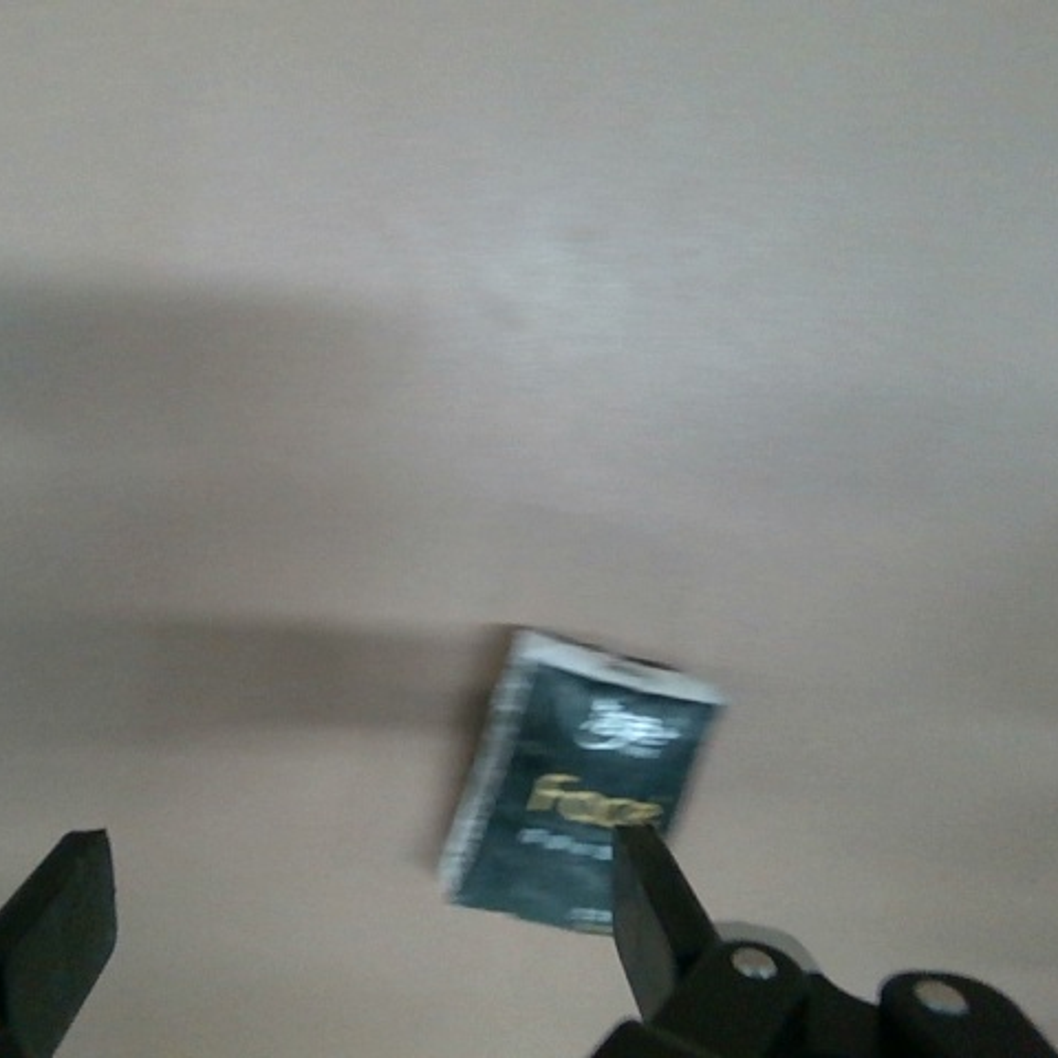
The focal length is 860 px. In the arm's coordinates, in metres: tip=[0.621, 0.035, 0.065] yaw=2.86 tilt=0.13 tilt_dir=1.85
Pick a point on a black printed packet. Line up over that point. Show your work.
Black printed packet: pixel (594, 737)
Going straight down, the gripper lands at: (359, 697)
Gap right in the picture: about 0.058 m
Gap up in the picture: about -0.003 m
Picture right, in the arm's axes = (cos(yaw), sin(yaw)) = (cos(2.86), sin(2.86)) = (-0.961, 0.278)
Picture up, in the arm's axes = (-sin(yaw), cos(yaw)) = (-0.278, -0.961)
Move = gap right * picture right + gap up * picture up = 0.058 * (-0.961, 0.278) + (-0.003) * (-0.278, -0.961) = (-0.055, 0.019) m
Target = tip + move = (0.621, 0.035) + (-0.055, 0.019) = (0.566, 0.054) m
Length of the move = sqrt((-0.055)^2 + 0.019^2) = 0.058 m
Lined up to begin with (within 0.02 m)? 0.058 >= 0.02, so no
